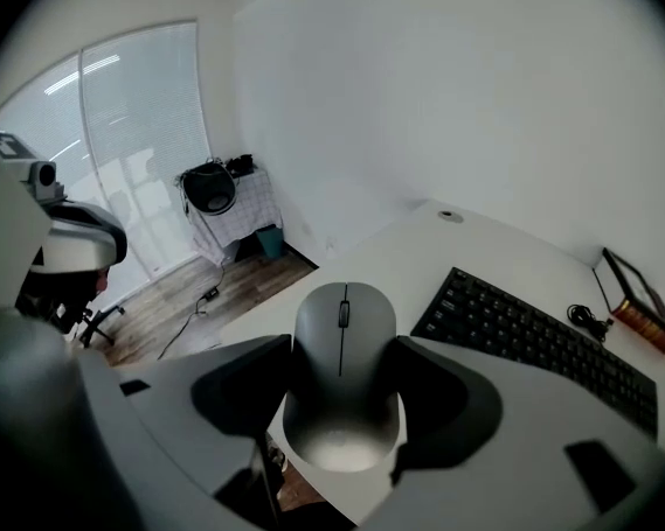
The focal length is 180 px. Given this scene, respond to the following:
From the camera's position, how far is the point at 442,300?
18.4 cm

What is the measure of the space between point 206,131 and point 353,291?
2.268 metres

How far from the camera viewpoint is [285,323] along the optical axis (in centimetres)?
20.3

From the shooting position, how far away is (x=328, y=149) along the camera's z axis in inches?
27.28

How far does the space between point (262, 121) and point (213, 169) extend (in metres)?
0.497

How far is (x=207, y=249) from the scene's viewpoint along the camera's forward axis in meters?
1.268

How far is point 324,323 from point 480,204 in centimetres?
52.1

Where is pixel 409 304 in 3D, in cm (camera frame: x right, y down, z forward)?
(9.5, 4.9, 20.6)

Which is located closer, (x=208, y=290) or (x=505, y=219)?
(x=505, y=219)

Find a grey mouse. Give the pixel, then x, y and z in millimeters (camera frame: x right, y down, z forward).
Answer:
[343,322], at (6, 32, 96)

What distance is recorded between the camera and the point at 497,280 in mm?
210

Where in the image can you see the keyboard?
(532, 334)

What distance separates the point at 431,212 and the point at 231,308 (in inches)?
52.89

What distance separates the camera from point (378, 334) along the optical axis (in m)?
0.091

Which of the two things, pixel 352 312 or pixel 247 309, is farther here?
pixel 247 309

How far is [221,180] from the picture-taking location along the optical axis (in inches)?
41.85

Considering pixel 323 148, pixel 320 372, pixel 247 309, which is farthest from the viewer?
pixel 247 309

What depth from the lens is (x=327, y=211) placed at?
0.922m

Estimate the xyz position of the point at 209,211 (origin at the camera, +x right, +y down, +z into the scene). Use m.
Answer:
(-0.798, -0.335, 0.993)
